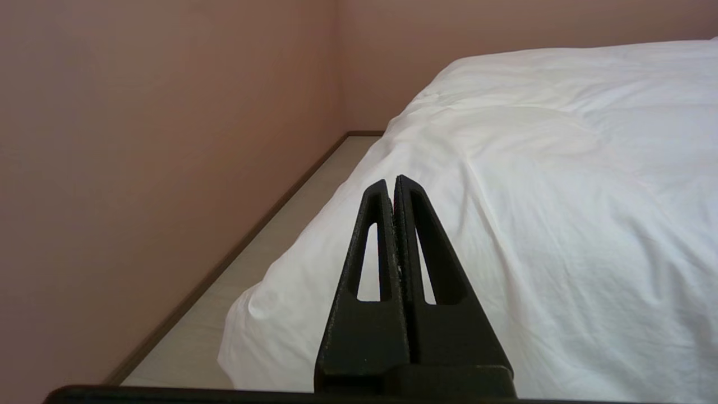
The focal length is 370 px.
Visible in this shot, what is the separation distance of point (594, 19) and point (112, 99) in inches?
103.54

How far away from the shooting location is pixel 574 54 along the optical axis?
4.940 feet

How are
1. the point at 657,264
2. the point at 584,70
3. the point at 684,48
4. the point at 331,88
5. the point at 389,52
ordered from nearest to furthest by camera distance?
the point at 657,264
the point at 584,70
the point at 684,48
the point at 331,88
the point at 389,52

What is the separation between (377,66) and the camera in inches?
107.00

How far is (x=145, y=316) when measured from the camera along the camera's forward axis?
3.469 feet

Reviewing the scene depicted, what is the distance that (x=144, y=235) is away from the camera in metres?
1.053

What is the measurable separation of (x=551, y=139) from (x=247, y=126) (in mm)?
1248

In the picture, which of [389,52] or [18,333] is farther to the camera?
[389,52]

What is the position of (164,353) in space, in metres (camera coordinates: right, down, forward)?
(-0.566, 0.422, 1.044)

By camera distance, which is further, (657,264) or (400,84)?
(400,84)

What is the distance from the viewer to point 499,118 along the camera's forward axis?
0.668 metres

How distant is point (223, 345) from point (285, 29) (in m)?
1.689

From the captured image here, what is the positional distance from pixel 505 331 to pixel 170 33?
1258 mm

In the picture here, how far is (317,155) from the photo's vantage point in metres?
2.230

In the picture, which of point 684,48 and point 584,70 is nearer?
point 584,70

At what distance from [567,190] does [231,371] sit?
544 mm

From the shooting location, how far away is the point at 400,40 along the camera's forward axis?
8.480 ft

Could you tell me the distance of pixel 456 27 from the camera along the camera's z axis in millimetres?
2449

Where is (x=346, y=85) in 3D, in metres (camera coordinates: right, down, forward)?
(-0.100, -0.921, 2.744)

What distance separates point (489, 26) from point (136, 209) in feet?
7.766

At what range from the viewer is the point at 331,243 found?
0.485m

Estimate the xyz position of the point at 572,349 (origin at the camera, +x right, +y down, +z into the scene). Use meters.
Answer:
(0.230, 0.153, 0.388)

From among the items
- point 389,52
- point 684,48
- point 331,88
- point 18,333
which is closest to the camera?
point 18,333
